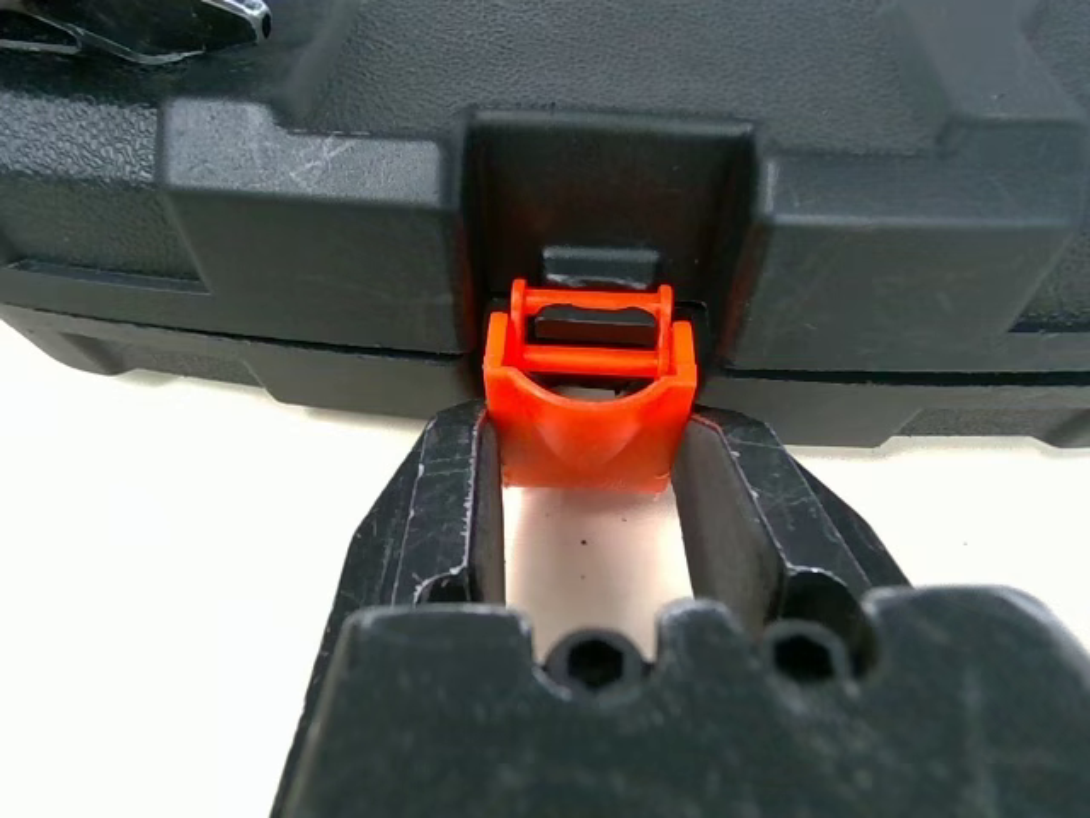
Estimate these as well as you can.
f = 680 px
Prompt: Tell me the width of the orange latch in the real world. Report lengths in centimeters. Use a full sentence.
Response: The physical width of the orange latch comes out to 2.8 centimetres.

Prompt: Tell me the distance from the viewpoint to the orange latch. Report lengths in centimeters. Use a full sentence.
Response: Measured from the camera, the orange latch is 9.8 centimetres away.

